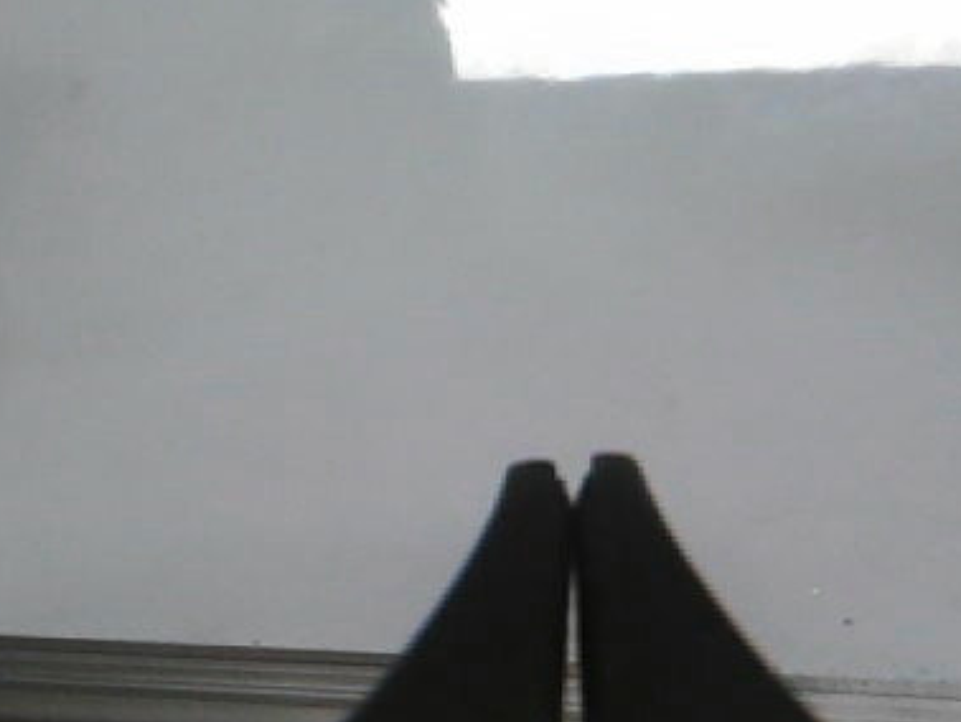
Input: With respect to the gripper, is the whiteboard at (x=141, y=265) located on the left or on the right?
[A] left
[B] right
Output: [A] left
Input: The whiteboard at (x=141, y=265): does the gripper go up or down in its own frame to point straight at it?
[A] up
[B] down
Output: [B] down
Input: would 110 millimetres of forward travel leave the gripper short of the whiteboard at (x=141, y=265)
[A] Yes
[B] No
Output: [A] Yes
